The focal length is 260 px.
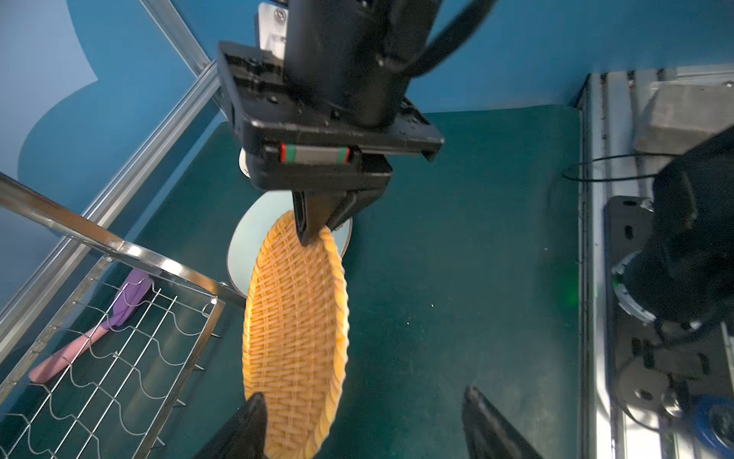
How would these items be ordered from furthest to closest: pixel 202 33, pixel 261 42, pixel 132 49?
pixel 202 33, pixel 132 49, pixel 261 42

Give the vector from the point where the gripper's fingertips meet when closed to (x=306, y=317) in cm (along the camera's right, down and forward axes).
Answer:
(-4.2, -0.5, 10.1)

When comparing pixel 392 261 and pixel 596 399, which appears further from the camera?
pixel 392 261

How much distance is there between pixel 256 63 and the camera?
0.101m

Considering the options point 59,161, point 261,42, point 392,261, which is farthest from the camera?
point 59,161

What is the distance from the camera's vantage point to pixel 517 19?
344mm

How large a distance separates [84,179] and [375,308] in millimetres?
519

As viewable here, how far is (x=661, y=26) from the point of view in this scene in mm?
310

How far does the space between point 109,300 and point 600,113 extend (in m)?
0.778

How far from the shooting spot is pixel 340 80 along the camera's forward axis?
0.088m

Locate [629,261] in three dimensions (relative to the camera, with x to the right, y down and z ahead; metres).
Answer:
(0.245, 0.006, 0.234)

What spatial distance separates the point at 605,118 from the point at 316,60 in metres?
0.418

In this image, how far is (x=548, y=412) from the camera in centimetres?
22.1

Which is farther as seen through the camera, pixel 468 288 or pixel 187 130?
pixel 187 130

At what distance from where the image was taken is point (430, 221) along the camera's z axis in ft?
1.102

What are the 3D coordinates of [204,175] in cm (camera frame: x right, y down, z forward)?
(-32.5, -14.9, 53.0)

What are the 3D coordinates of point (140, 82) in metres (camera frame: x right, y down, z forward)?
(-0.405, -0.294, 0.471)

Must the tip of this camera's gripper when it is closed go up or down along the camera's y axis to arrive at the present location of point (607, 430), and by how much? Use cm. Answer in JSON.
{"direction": "down", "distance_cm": 8.1}

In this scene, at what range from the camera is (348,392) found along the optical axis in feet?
0.889

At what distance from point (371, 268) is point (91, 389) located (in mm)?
430

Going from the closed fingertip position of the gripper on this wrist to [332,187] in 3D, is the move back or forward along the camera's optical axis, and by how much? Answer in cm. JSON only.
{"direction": "forward", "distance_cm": 2.2}

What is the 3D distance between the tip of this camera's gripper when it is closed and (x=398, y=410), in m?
0.187

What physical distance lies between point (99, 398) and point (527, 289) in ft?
1.852

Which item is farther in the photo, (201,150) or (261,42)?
(201,150)

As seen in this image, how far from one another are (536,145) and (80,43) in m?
0.707

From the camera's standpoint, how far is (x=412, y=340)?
0.909ft

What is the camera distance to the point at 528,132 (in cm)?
35.7
